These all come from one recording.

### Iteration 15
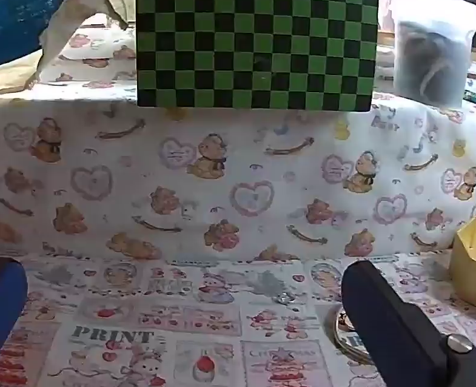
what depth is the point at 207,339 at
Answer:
About 234 mm.
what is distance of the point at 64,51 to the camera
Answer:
About 338 mm.

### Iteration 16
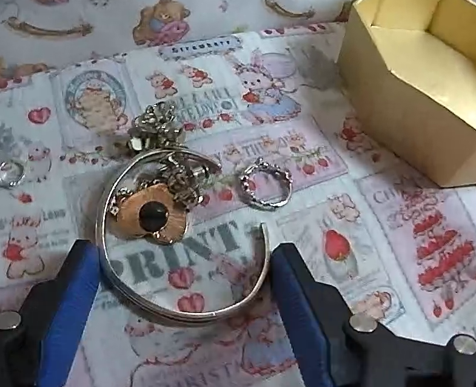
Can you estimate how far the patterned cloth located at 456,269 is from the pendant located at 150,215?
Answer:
About 135 mm.
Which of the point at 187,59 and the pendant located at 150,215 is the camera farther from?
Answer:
The point at 187,59.
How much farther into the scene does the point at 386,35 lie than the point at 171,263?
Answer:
About 82 mm.

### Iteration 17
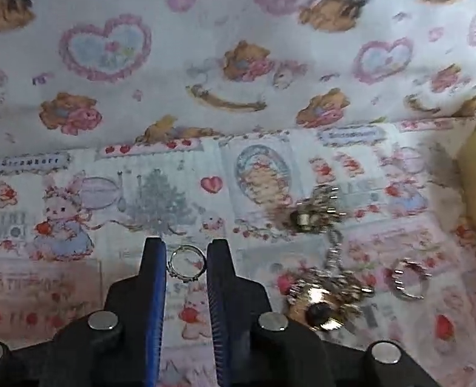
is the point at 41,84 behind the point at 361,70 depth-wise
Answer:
No.
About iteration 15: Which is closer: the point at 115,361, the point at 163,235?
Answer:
The point at 115,361.

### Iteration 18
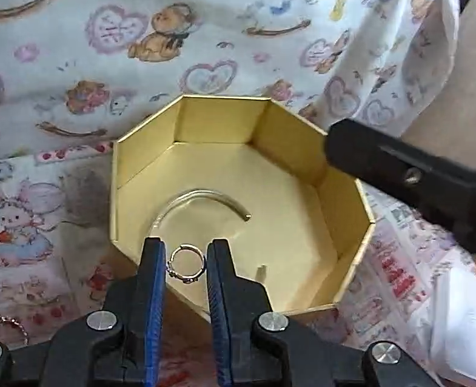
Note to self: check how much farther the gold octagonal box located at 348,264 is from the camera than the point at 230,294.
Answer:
About 72 mm.
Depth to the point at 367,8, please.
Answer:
About 218 mm.
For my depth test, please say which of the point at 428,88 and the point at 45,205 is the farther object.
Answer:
The point at 428,88.

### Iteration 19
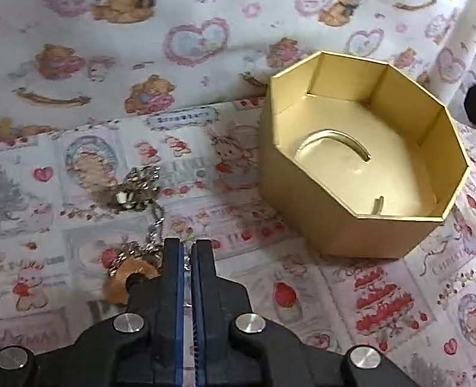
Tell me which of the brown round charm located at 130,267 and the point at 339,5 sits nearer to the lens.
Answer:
The brown round charm located at 130,267.
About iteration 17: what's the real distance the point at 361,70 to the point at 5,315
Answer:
About 201 mm.
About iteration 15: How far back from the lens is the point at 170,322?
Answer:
About 244 mm.
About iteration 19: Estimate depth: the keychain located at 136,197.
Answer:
About 184 mm.
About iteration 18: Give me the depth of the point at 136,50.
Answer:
About 161 mm.
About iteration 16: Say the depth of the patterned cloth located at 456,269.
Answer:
About 145 mm.
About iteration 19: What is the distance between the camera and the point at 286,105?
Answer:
About 233 mm.
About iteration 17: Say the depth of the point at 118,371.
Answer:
About 65 mm.
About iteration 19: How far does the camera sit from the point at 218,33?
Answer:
About 183 mm.
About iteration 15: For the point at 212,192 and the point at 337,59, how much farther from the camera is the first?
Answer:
About 54 mm.
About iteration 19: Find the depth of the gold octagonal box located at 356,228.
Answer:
About 163 mm.
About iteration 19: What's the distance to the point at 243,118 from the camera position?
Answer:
About 229 mm.
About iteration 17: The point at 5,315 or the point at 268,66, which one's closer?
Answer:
The point at 5,315.
